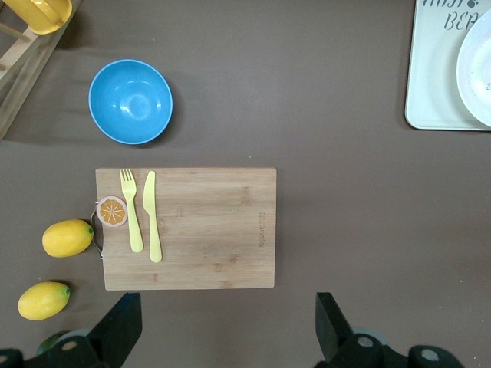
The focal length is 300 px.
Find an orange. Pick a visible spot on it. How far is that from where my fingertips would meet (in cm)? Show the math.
Where the fingertips would meet: pixel (229, 299), depth ≈ 16.4 cm
Orange: pixel (111, 207), depth ≈ 54.6 cm
Forward = object depth - fingertip depth = 54.6 - 16.4 = 38.2 cm
Right of the fingertips ≈ -24.1 cm
Down from the fingertips ≈ -2.5 cm
Straight-line distance = √(forward² + right² + down²) = √(38.2² + (-24.1)² + (-2.5)²) = 45.2 cm
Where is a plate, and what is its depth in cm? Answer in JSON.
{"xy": [474, 54], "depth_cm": 54.9}
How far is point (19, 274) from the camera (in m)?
0.573
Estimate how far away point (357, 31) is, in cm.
53.4
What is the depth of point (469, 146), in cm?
57.6
